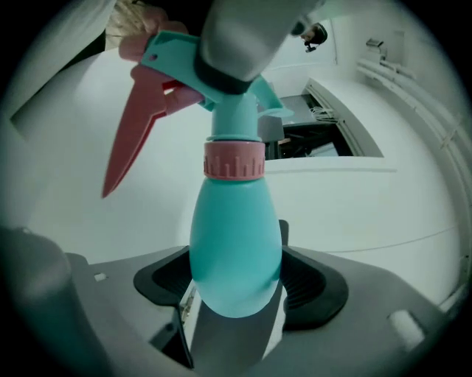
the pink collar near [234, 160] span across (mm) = 22
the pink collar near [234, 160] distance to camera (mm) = 60
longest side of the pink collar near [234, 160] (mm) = 38
